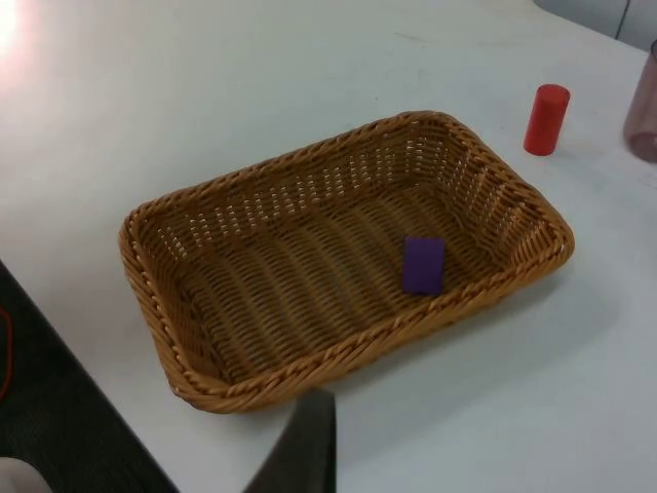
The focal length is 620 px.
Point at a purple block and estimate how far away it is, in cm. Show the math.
Position in the image: (423, 263)
Edges: (421, 294), (425, 239)
Span in the image = √((425 - 421)² + (294 - 239)²) = 55 px
Real span ≈ 4.2 cm
Depth = focal length · real span / span in the image = 620 · 4.2 / 55 = 47.3 cm
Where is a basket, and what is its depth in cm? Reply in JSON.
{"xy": [339, 148], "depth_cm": 52.1}
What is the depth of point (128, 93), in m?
0.683
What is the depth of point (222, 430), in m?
0.416
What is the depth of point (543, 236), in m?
0.459
